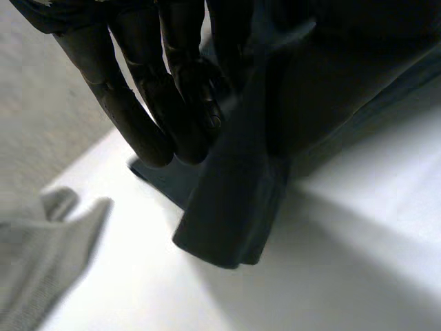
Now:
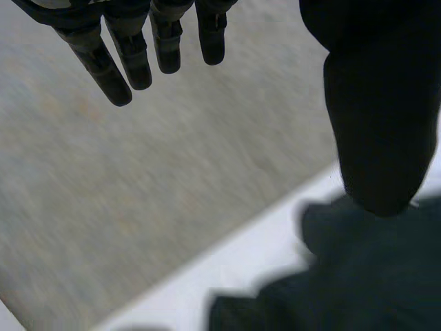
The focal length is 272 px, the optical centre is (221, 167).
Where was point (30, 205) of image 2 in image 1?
out of view
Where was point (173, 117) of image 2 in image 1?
out of view
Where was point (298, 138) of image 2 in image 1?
out of view
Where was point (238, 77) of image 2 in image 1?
out of view
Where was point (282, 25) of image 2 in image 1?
out of view
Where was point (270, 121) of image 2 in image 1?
out of view
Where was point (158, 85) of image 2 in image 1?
out of view
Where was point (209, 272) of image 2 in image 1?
[115, 139]
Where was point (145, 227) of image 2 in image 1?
[30, 104]
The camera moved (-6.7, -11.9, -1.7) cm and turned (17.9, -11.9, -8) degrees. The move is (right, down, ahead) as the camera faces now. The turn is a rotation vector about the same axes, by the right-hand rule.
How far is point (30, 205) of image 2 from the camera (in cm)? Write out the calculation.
Same point in image 1: out of view, so can't triangulate
Depth ≈ 52.7 cm
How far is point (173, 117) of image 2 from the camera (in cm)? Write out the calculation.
Same point in image 1: out of view, so can't triangulate
Depth ≈ 58.6 cm
